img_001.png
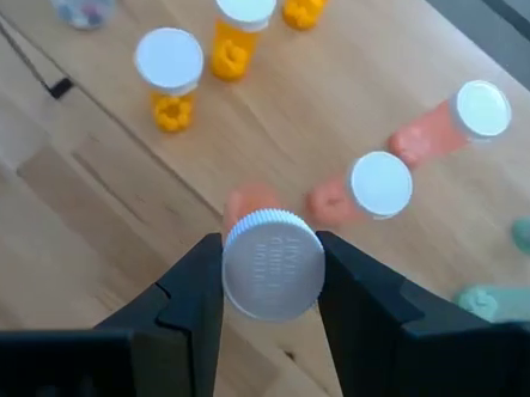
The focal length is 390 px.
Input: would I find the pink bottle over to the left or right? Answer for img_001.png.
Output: right
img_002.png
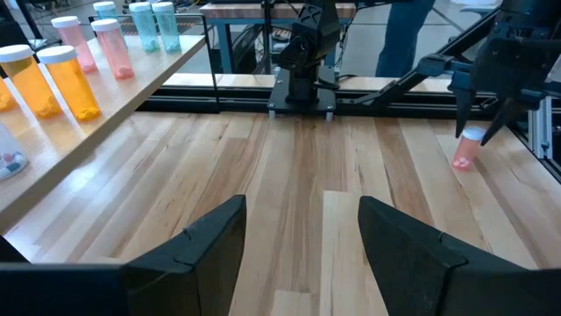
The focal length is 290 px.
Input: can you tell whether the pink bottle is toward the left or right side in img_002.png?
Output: left
